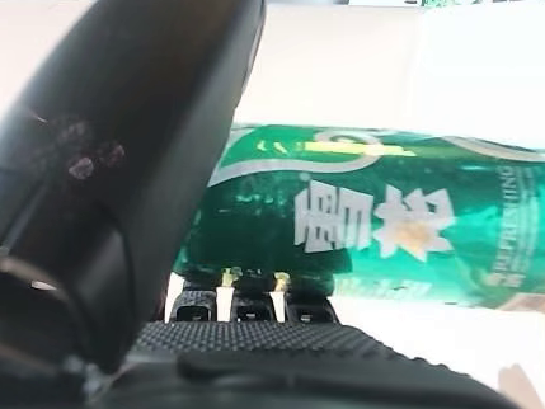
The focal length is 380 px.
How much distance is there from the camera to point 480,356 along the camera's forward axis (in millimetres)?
220

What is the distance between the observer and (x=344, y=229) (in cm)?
12.1

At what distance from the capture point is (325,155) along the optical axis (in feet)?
0.406

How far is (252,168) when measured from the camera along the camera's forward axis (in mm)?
117

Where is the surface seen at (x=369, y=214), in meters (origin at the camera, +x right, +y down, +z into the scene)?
(0.028, 0.003, 0.122)

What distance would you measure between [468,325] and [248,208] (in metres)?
0.178

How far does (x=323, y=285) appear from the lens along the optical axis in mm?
124

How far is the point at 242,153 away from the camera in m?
0.119

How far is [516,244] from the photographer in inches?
5.12

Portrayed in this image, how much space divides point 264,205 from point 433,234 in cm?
5.1

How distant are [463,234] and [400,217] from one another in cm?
2.0

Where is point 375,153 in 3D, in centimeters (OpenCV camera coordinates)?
(3.1, -1.6, 12.7)

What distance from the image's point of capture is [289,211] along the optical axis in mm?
117
